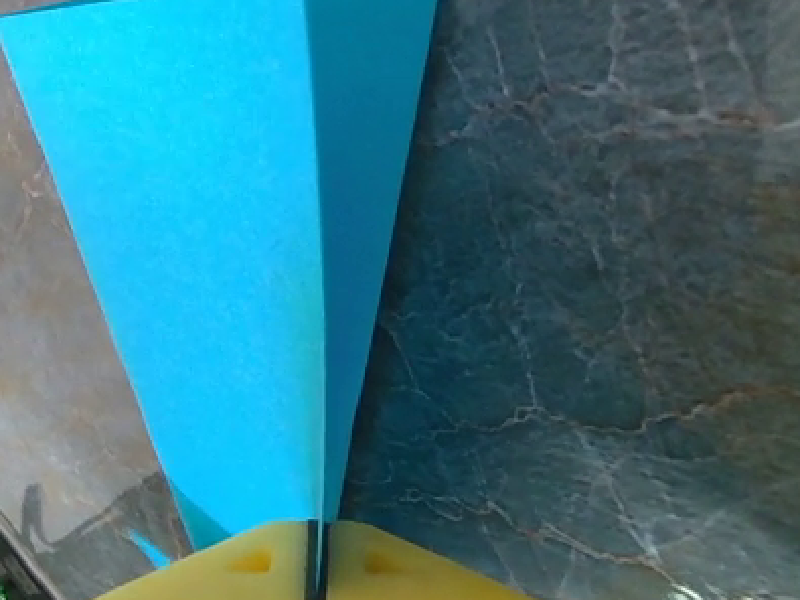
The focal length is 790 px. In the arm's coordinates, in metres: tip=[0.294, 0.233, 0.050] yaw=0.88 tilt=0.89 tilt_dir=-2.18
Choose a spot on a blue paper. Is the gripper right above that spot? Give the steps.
Blue paper: at (223, 112)
Spot straight below the gripper: (510, 437)
Error right in the picture ≈ -0.036 m
Error up in the picture ≈ 0.043 m
Picture right, in the arm's axes = (cos(yaw), sin(yaw)) = (cos(0.88), sin(0.88)) = (0.637, 0.771)
Picture up, in the arm's axes = (-sin(yaw), cos(yaw)) = (-0.771, 0.637)
Move = error right × picture right + error up × picture up = -0.036 × (0.637, 0.771) + 0.043 × (-0.771, 0.637) = (-0.056, 0.000) m
Target = tip + move = (0.294, 0.233) + (-0.056, 0.000) = (0.238, 0.233) m
Length of the move = √((-0.056)² + 0.000²) = 0.056 m
Lined up (within 0.02 m)? 0.056 ≥ 0.02, so no
